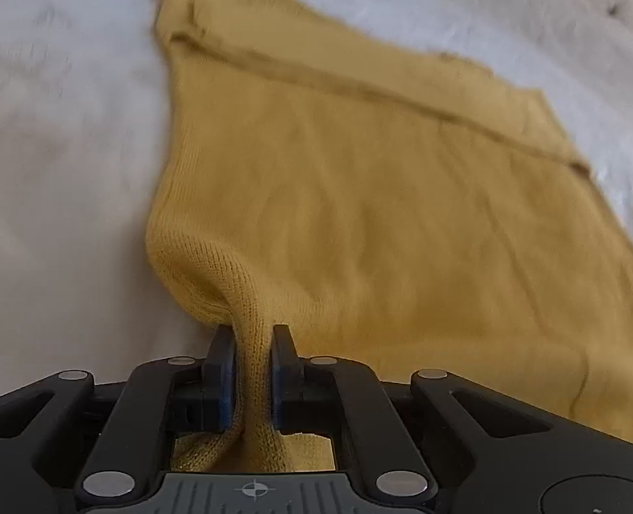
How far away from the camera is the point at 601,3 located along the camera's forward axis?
1.034 meters

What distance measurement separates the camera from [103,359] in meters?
0.140

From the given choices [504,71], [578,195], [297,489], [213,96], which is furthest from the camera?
[504,71]

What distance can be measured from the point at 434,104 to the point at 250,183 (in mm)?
210

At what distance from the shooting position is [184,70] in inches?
10.69

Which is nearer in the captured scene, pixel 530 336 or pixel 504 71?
pixel 530 336

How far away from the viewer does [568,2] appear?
88.9cm

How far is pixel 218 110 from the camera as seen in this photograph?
25.4 centimetres

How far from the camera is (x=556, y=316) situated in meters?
0.235

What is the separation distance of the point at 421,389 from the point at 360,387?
0.012 m

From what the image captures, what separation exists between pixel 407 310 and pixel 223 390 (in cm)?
11.8

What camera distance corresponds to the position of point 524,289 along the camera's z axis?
9.54 inches

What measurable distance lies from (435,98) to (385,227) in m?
0.190

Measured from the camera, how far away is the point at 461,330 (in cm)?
20.5

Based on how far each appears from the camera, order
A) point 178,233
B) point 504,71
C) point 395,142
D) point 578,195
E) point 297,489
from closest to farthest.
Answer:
point 297,489 → point 178,233 → point 395,142 → point 578,195 → point 504,71

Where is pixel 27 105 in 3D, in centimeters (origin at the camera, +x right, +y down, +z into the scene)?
(-13.8, -7.3, 20.1)

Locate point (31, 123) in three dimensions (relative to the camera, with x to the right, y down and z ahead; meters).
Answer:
(-0.130, -0.061, 0.194)

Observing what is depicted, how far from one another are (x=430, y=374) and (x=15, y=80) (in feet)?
0.790

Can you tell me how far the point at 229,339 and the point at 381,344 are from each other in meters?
0.074

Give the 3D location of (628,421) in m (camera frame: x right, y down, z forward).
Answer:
(0.157, 0.083, 0.200)

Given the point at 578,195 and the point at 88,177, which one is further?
the point at 578,195

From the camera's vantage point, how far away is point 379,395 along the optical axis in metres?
0.091

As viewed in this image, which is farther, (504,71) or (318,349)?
(504,71)
